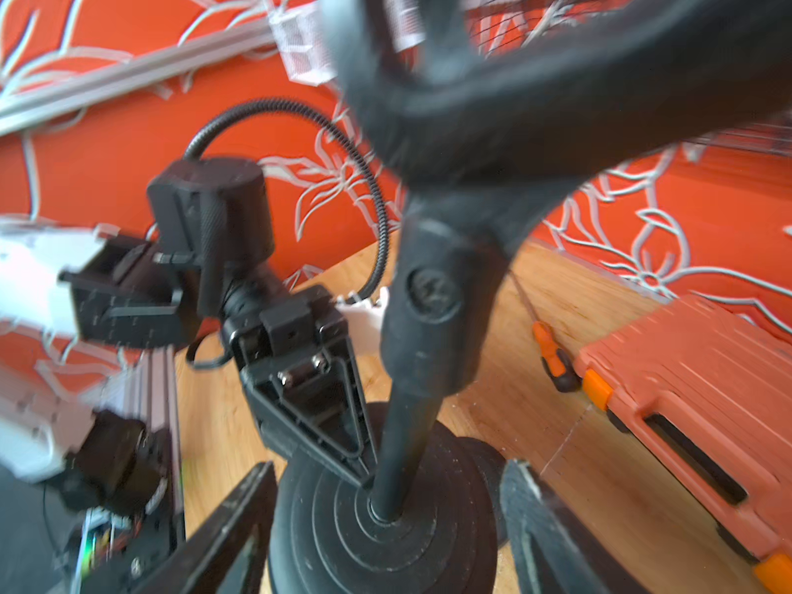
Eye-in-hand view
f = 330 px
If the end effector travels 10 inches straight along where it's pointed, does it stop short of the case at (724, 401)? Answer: Nope
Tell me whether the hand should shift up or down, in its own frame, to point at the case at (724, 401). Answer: Down
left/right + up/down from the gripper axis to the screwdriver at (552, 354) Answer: Right 8.5 inches, down 7.4 inches
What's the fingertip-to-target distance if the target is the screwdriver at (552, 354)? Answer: Approx. 16.5 inches
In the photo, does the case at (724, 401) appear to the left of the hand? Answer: Nope
